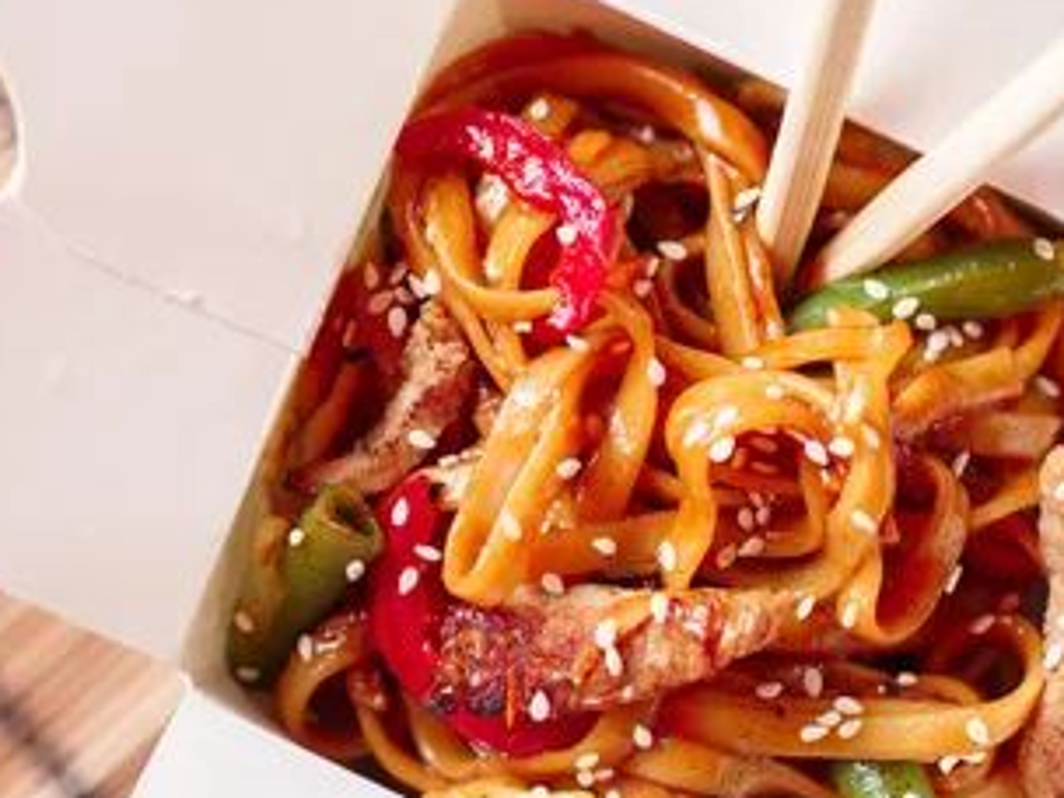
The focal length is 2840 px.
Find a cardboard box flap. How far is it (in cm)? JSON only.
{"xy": [201, 71], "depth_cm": 29.7}
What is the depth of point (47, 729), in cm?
36.9
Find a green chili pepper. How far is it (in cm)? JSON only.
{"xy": [957, 281], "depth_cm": 31.2}
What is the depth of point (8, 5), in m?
0.292
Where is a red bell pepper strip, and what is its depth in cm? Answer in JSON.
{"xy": [421, 628], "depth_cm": 31.3}
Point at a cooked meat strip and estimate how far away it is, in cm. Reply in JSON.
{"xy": [579, 659], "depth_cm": 30.4}
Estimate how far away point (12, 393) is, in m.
0.294
